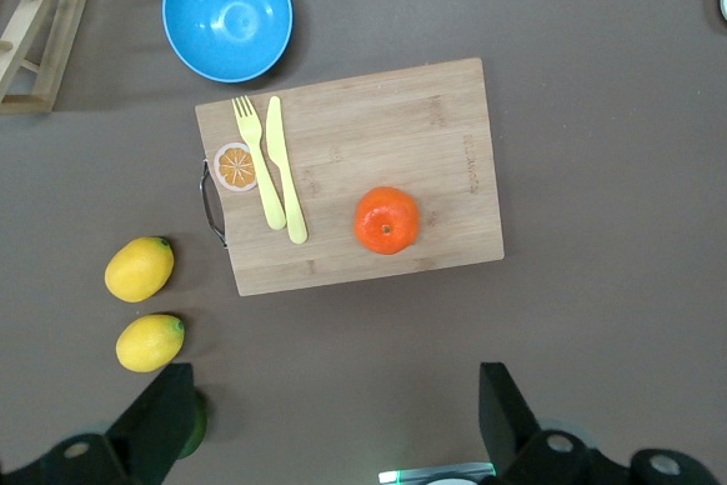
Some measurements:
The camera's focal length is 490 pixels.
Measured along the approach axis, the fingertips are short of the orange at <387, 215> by 348 mm.
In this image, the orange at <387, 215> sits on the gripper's right.
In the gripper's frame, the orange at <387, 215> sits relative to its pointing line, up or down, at 5 mm up.
